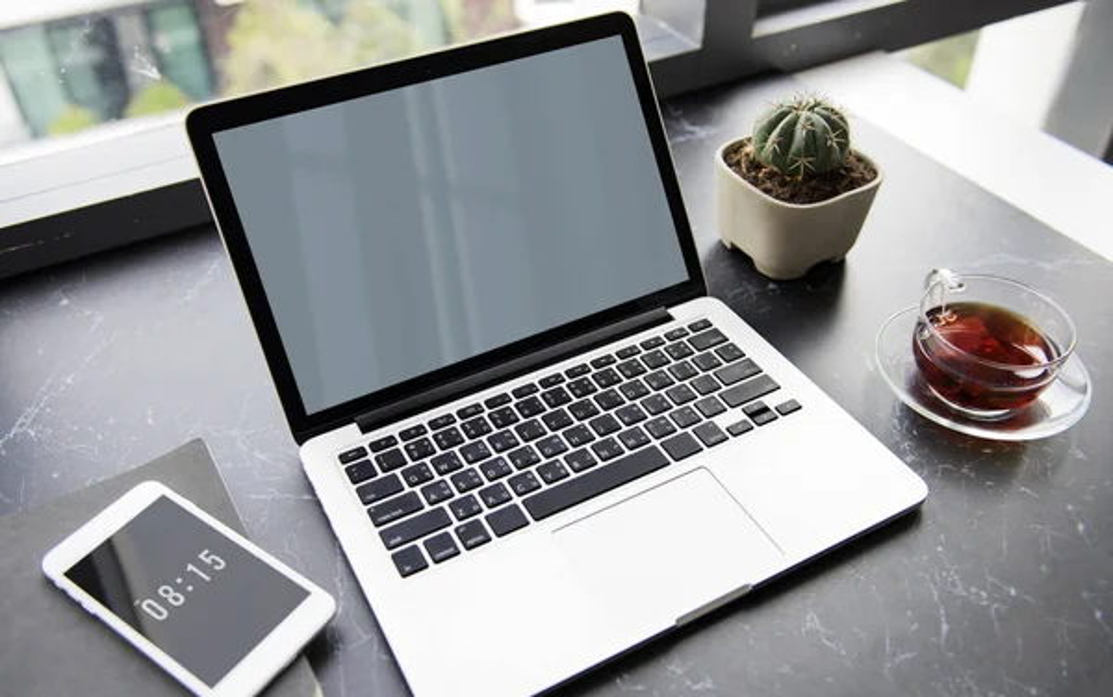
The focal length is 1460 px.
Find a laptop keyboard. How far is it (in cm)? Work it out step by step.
Location: (557, 442)
Endpoints: (368, 512), (757, 367)
Apparent span = sqrt((757 - 368)^2 + (512 - 367)^2) = 415 px
Real span: about 24.9 cm
Depth = focal length * real span / apparent span = 1460 * 24.9 / 415 = 87.6 cm
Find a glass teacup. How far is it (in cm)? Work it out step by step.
Location: (989, 343)
Endpoints: (917, 321), (1061, 366)
Apparent span = sqrt((1061 - 917)^2 + (366 - 321)^2) = 151 px
Real span: about 9.6 cm
Depth = focal length * real span / apparent span = 1460 * 9.6 / 151 = 92.8 cm
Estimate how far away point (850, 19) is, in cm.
131.1
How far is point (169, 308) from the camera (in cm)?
101.5
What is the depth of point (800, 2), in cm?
131.5
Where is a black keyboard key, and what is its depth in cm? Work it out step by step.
Location: (594, 482)
Endpoints: (525, 508), (663, 455)
Apparent span = sqrt((663 - 525)^2 + (508 - 455)^2) = 148 px
Real span: about 8.6 cm
Depth = focal length * real span / apparent span = 1460 * 8.6 / 148 = 84.8 cm
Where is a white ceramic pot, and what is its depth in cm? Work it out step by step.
Location: (789, 223)
Endpoints: (718, 215), (859, 228)
Apparent span = sqrt((859 - 718)^2 + (228 - 215)^2) = 142 px
Real span: about 9.7 cm
Depth = focal length * real span / apparent span = 1460 * 9.7 / 142 = 99.7 cm
